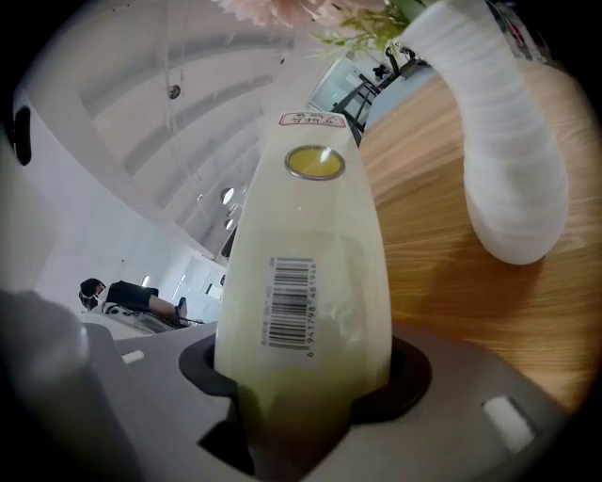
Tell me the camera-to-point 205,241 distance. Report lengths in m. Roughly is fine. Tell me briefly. Around 6.0m.
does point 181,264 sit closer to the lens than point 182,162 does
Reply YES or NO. NO.
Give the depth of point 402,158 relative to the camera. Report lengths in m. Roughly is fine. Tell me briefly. Looks like 0.3m.
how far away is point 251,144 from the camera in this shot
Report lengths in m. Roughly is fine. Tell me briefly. It's about 5.8m away.
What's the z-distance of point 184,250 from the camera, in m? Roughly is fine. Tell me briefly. Roughly 4.0m.
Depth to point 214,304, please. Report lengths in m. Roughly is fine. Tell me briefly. Maybe 3.9m.
